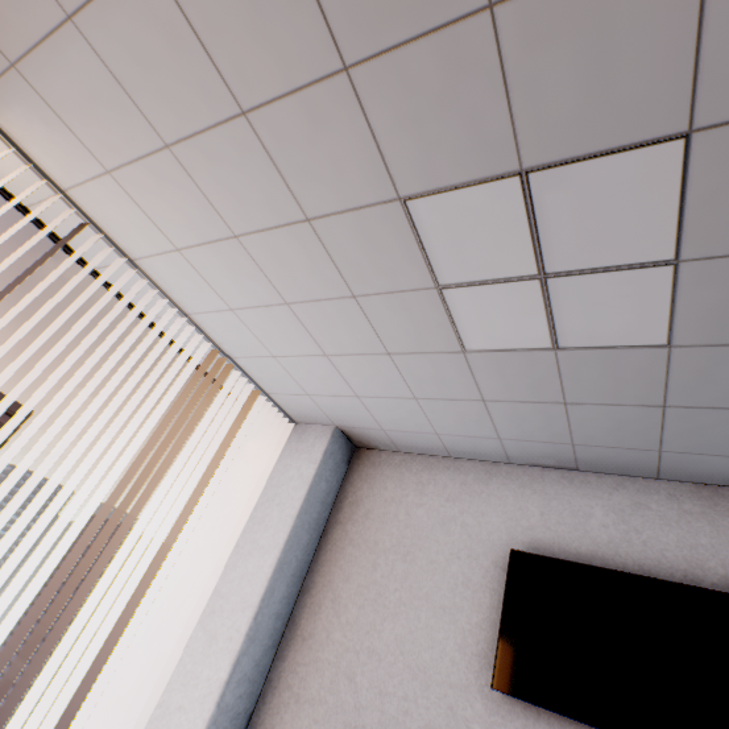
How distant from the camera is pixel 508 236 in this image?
68.6 inches

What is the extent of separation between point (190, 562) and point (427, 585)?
2.02m

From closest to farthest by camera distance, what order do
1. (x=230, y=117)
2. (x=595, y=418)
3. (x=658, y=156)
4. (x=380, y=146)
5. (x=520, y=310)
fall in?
(x=658, y=156), (x=380, y=146), (x=230, y=117), (x=520, y=310), (x=595, y=418)

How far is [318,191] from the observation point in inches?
74.9

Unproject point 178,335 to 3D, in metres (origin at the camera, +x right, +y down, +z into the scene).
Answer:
(-1.50, -0.23, 3.50)

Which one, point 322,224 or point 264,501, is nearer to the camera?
point 322,224

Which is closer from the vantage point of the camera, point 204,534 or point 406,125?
point 406,125

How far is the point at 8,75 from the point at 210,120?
102 centimetres

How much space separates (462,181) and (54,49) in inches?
69.1

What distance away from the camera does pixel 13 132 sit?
228 cm

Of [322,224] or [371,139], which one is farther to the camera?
[322,224]

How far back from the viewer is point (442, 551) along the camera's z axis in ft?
10.3

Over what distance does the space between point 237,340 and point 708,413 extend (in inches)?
119

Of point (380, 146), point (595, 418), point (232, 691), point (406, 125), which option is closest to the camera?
point (406, 125)

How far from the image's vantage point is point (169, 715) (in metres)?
2.88

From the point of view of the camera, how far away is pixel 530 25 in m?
1.19

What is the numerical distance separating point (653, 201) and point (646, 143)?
215mm

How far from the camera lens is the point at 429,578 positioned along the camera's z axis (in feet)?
10.1

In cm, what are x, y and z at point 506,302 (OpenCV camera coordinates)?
(70, -30, 203)

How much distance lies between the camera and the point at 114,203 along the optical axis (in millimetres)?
2458

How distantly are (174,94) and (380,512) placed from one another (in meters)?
3.12

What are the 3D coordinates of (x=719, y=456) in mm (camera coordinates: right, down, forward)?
(2108, 548, 2394)

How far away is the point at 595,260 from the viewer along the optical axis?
1.69 metres
